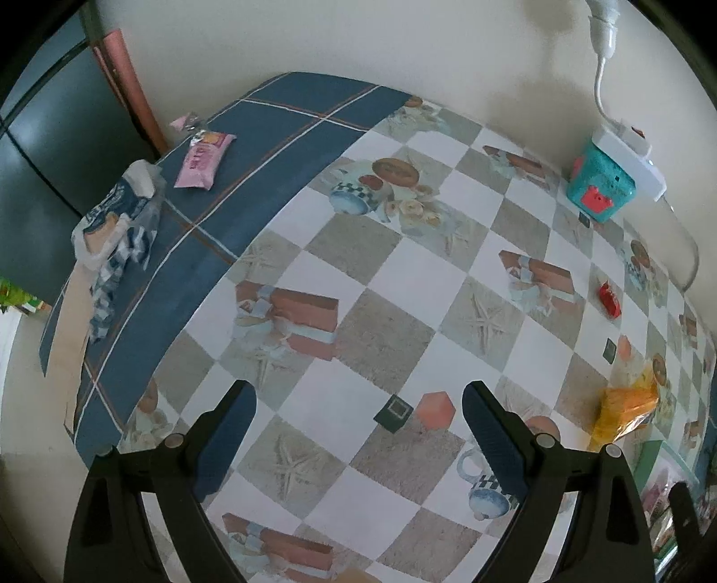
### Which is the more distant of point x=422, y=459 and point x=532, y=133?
Point x=532, y=133 is the more distant one.

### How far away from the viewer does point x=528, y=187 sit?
Approximately 26.9 cm.

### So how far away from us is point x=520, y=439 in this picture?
That's 6.7 cm.

